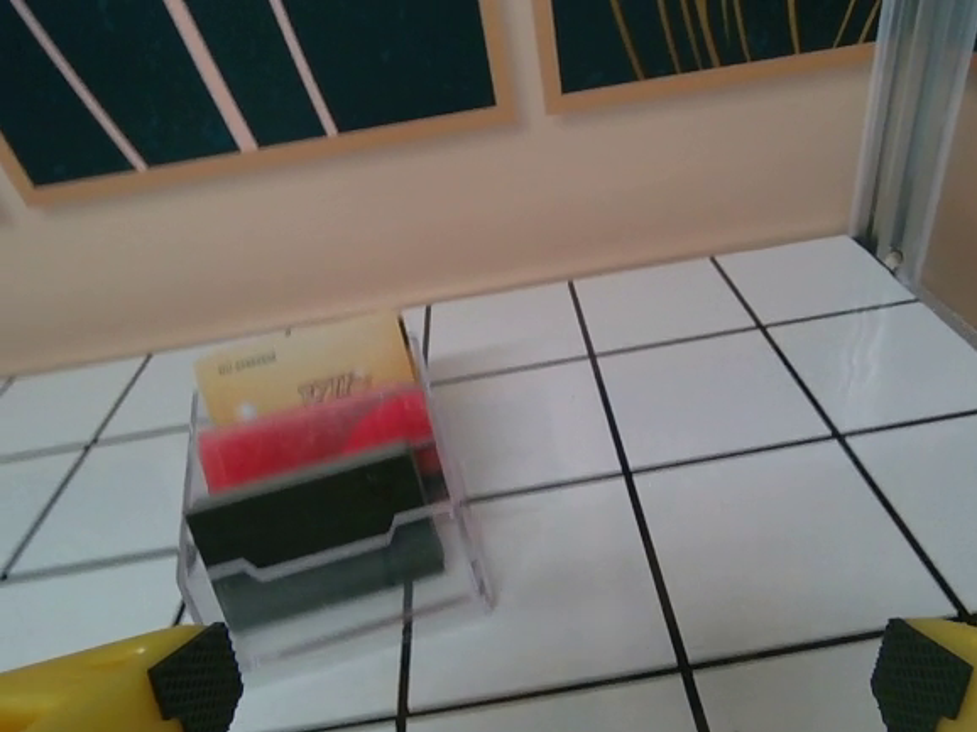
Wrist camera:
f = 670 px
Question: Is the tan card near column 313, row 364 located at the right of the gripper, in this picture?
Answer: no

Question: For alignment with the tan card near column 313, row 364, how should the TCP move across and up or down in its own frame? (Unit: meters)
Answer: To center the tan card near column 313, row 364 on the tool axis, the gripper moves 0.104 m left and 0.041 m down.

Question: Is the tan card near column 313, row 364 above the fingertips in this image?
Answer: Yes.

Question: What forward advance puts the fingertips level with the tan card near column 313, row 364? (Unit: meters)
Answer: Depth-wise, along the approach, the tan card near column 313, row 364 lies in front of the fingers by 0.207 m.

